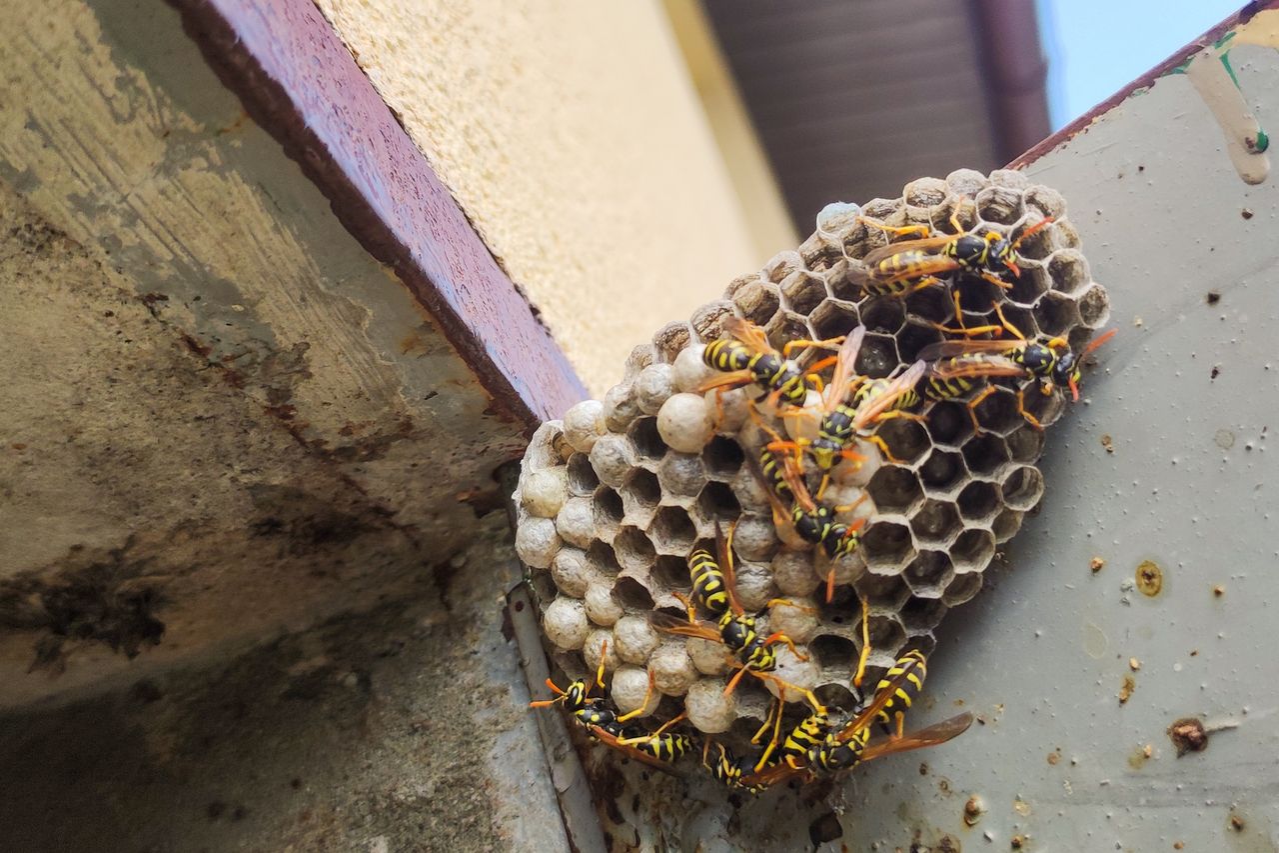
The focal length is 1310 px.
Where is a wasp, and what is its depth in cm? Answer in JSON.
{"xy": [858, 740], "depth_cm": 12.2}
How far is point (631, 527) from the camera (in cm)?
12.9
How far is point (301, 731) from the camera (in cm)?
15.1
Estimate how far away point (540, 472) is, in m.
0.138
